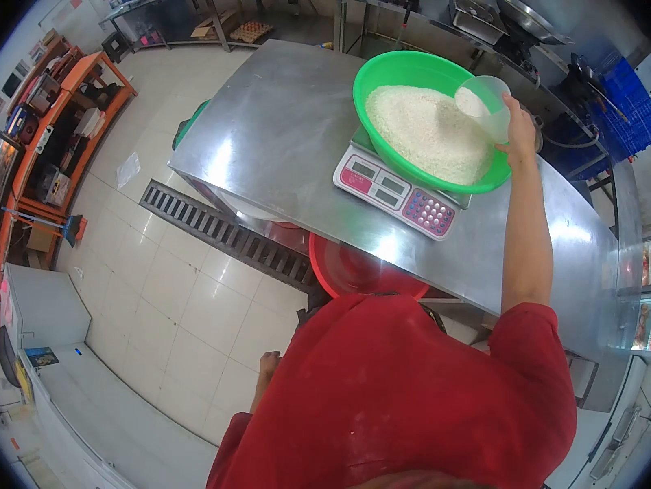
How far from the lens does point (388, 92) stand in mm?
474

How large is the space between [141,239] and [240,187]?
1.396 m

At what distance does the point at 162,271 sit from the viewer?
144.5 cm

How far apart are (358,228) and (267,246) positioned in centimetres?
94.7

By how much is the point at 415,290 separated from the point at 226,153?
0.820 meters

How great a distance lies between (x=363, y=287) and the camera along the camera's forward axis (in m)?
1.125

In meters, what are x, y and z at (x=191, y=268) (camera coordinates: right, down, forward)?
(-0.854, 0.151, 1.430)

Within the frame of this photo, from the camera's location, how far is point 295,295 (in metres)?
1.395

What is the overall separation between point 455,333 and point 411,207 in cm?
109.2

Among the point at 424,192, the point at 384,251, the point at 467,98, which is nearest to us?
the point at 467,98

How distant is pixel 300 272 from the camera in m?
1.461

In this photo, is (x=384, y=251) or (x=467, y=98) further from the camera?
(x=384, y=251)

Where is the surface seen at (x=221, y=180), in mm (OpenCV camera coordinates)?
(-292, -180, 645)

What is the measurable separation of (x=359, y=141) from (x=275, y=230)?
2.975 feet

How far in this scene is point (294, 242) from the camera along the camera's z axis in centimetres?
138.8

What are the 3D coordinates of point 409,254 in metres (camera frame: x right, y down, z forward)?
(0.218, 0.024, 0.622)

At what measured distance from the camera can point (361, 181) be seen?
0.587 metres

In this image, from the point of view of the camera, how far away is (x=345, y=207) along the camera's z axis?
0.642 meters

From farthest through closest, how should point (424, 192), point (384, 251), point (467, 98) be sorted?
1. point (384, 251)
2. point (424, 192)
3. point (467, 98)

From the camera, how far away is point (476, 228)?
2.090 ft

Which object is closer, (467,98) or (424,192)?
(467,98)

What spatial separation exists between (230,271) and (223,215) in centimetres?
36.3
